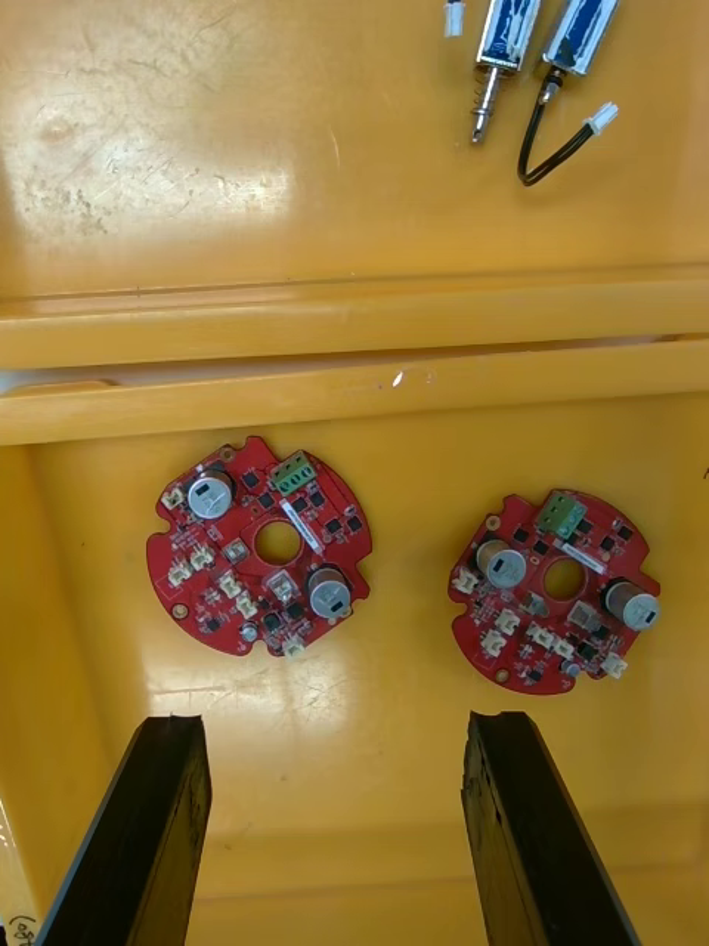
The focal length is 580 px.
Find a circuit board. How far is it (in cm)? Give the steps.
Location: (207, 566)
Opposite edges: (170, 613), (347, 487)
Span in pixels = sqrt((347 - 170)^2 + (613 - 487)^2) = 217 px
True span: about 9.2 cm
Distance from the camera = focal length * true span / span in pixels = 580 * 9.2 / 217 = 24.6 cm
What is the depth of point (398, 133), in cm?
20.6
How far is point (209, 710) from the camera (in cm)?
27.4
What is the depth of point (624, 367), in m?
0.17
